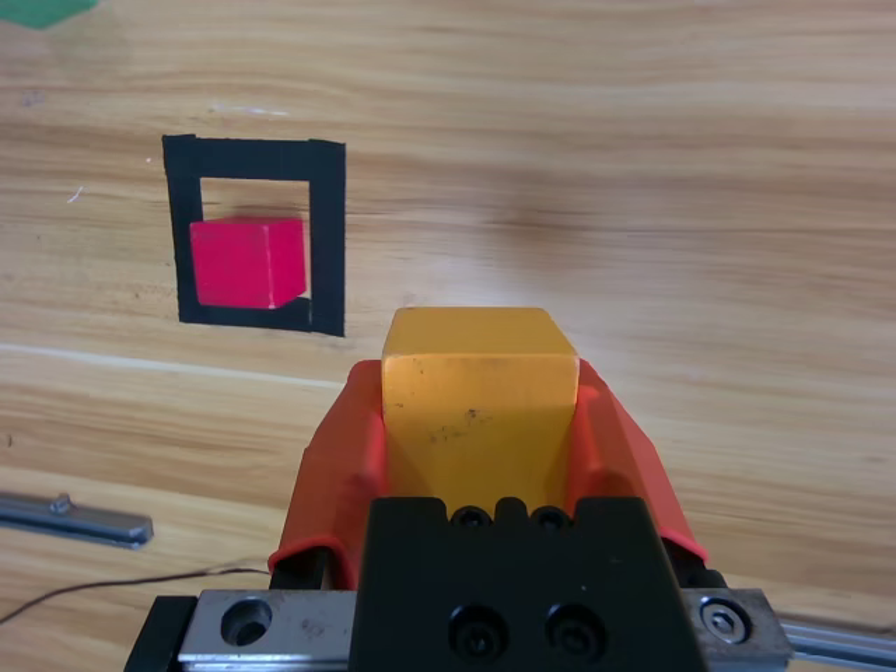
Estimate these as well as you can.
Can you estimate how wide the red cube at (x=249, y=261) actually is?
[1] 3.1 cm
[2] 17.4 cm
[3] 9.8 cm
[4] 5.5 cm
[4] 5.5 cm
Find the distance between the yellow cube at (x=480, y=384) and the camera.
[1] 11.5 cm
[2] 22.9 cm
[1] 11.5 cm
